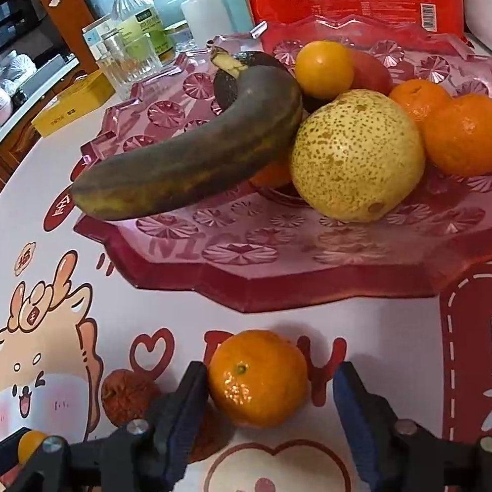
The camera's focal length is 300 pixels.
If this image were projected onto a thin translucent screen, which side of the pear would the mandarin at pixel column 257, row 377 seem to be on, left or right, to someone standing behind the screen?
Right

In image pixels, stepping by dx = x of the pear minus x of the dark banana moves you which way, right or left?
Right

